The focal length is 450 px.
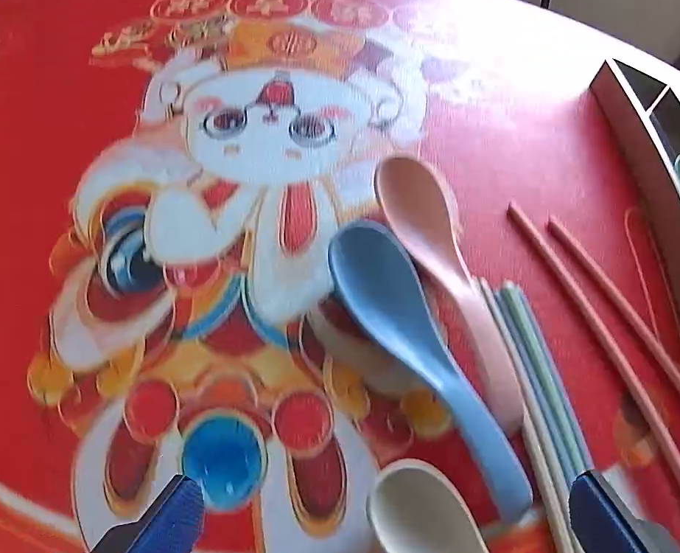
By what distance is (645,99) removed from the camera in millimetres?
356

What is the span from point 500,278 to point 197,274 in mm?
151

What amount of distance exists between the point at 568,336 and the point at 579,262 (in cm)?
5.3

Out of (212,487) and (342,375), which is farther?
(342,375)

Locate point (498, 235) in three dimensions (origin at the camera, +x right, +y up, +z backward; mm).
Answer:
(87, 24, -241)

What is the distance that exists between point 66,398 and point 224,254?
100 mm

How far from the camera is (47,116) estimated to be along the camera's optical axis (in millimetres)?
256

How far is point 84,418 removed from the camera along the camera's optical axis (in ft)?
0.541

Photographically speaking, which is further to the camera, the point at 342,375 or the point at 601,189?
the point at 601,189

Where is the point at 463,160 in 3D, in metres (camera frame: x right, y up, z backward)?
(0.075, 0.074, -0.269)

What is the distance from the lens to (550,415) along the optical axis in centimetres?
18.4

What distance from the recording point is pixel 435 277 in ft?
0.663

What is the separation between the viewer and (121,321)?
0.622 feet

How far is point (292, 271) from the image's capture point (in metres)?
0.213

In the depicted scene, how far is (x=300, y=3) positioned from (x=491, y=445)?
0.383 meters

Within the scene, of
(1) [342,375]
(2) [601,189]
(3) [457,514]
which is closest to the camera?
(3) [457,514]

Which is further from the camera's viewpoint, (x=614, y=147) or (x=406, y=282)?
(x=614, y=147)

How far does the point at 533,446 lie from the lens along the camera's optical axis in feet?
0.575

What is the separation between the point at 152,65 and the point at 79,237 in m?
0.155

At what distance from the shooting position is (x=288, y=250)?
8.60 inches

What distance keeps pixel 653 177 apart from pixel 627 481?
218 millimetres

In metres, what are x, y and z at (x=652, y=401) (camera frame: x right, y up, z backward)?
(0.171, -0.063, -0.200)

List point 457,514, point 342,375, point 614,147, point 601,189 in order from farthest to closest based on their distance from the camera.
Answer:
point 614,147, point 601,189, point 342,375, point 457,514
